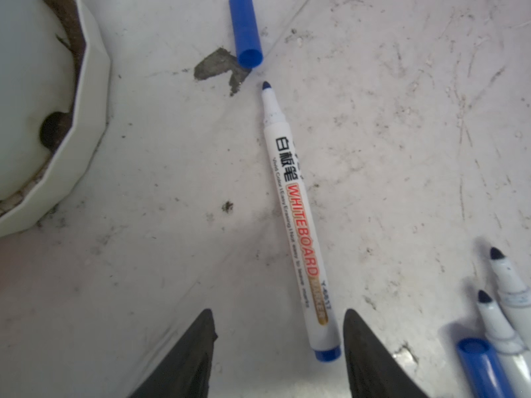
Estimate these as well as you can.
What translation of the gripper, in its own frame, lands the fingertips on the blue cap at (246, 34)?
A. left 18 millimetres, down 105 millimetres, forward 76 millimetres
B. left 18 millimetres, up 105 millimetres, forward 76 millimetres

B.

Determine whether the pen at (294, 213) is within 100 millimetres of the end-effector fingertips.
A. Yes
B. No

A.

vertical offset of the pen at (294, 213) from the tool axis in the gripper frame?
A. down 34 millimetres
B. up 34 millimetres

B.

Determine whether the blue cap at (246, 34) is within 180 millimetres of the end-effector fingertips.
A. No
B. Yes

B.

